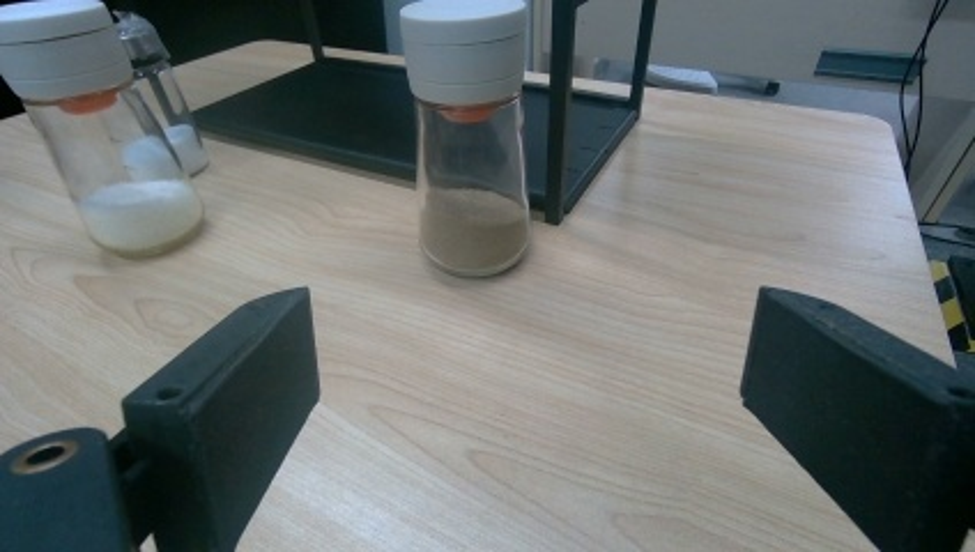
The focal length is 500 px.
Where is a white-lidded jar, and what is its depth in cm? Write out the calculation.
Pixel: (100, 139)
Opposite edges: (49, 144), (143, 100)
Size in the image = sqrt((143 - 49)**2 + (144 - 100)**2) = 104 px
Actual size ~ 5.4 cm
Distance = focal length * actual size / size in the image = 500 * 5.4 / 104 = 26.0 cm
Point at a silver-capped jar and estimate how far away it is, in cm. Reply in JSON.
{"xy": [155, 88], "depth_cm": 36.5}
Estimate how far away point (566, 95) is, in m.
0.27
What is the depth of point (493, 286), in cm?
29.2
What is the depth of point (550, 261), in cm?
30.9
